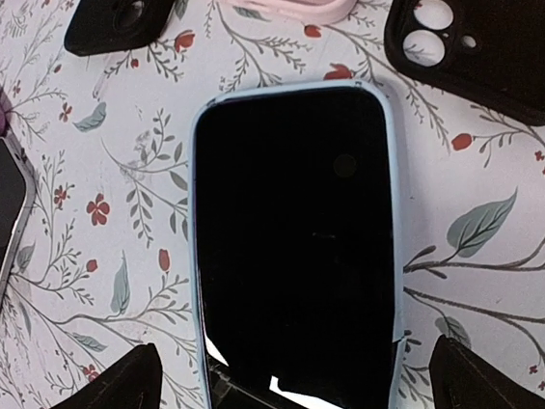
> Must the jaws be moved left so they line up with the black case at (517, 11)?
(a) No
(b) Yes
a
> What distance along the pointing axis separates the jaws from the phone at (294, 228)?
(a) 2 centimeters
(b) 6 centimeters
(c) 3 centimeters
c
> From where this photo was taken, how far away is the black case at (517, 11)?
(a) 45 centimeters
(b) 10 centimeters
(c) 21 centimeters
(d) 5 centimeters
b
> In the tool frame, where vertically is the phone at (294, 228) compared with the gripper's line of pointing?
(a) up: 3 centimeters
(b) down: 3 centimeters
a
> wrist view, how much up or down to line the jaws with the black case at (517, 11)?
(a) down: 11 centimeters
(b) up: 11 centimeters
b
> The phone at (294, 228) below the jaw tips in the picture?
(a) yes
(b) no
b
